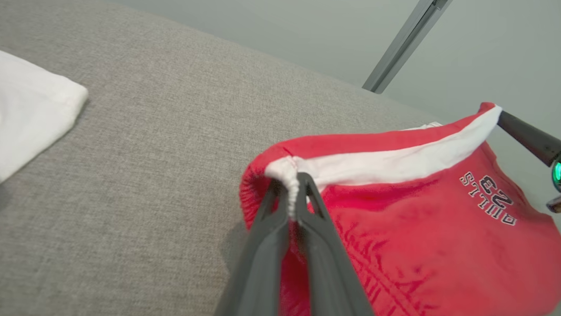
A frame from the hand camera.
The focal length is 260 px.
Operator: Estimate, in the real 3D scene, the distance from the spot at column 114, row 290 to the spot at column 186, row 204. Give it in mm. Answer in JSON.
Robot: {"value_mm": 49}
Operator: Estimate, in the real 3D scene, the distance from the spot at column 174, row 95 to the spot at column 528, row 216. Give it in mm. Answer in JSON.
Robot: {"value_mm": 340}
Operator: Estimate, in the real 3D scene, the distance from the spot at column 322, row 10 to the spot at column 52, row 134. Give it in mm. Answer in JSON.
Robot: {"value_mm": 542}
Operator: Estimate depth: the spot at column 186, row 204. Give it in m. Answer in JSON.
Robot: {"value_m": 0.142}
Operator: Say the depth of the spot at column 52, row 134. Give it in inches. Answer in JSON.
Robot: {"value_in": 5.6}
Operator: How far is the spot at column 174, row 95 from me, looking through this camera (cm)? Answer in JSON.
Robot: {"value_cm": 19.9}
